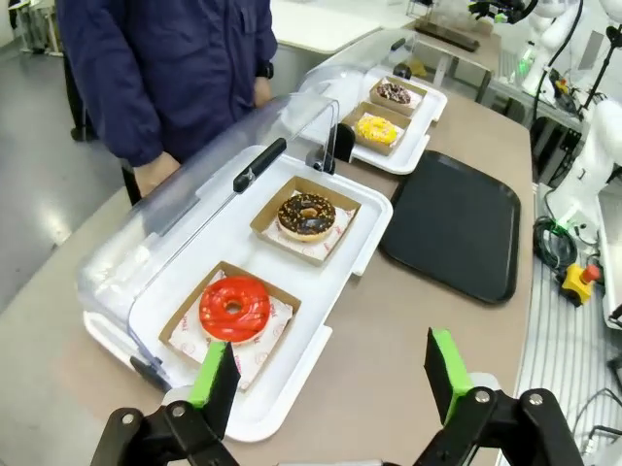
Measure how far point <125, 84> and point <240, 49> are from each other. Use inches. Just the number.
9.5
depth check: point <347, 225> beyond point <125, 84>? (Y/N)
Y
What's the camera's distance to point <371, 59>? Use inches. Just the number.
29.2
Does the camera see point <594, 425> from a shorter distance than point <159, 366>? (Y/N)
N
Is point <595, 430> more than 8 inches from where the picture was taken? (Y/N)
Y
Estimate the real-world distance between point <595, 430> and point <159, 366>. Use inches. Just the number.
30.4
